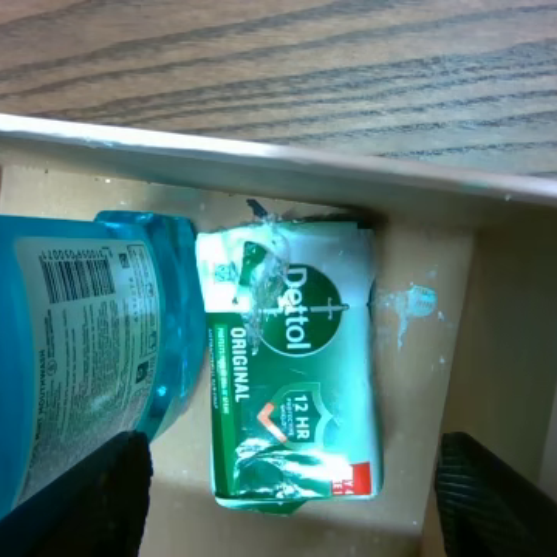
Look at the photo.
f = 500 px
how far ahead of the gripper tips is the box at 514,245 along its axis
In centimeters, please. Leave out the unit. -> 5.0
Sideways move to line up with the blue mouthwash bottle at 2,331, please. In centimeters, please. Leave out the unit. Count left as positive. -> +4.9
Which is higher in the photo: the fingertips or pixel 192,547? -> the fingertips
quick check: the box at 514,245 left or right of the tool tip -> right
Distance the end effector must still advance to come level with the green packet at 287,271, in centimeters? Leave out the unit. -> 6.4
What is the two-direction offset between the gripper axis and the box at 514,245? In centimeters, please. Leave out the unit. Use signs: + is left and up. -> -6.0, +2.4
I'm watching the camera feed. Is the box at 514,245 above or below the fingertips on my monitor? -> above
